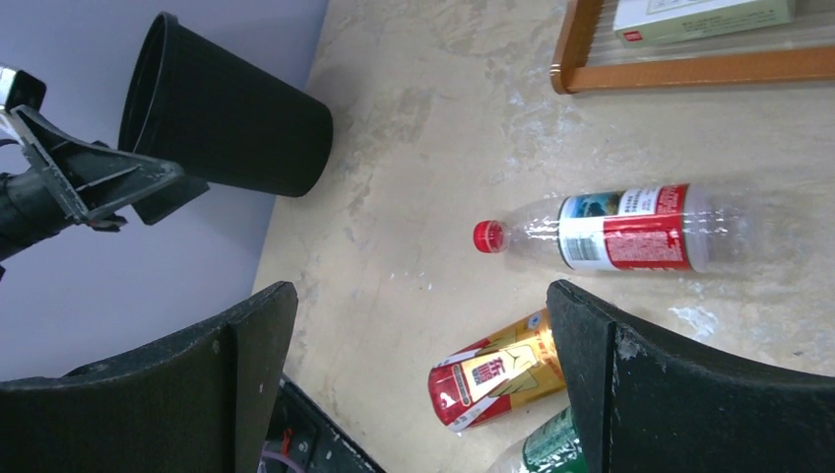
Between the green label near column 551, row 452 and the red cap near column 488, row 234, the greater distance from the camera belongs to the red cap.
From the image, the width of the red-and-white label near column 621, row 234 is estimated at 0.057 metres.
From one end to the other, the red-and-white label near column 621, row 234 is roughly 0.084 metres.
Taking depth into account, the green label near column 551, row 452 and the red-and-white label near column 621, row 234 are 0.167 metres apart.
